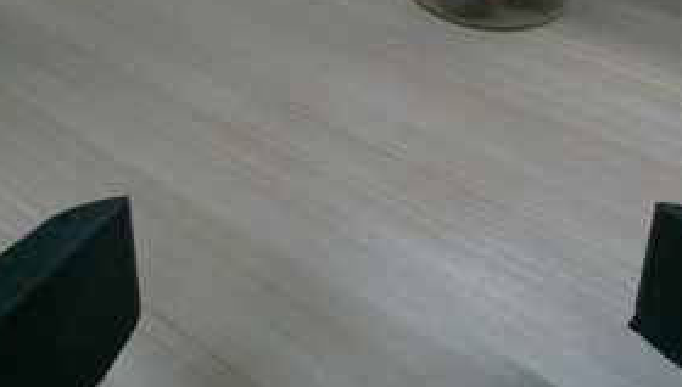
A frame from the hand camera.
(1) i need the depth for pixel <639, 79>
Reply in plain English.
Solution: 17.0 centimeters, roughly.
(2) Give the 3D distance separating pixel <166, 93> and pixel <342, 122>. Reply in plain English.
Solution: ~5.6 centimeters
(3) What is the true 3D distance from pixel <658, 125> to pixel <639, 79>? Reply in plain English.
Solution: 2.1 centimeters or so.
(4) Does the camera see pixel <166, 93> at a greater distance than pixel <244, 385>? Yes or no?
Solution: Yes.
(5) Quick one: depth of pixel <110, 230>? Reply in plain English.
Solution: I'd estimate 7.6 centimeters.
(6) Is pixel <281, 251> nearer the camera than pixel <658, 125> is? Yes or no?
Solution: Yes.
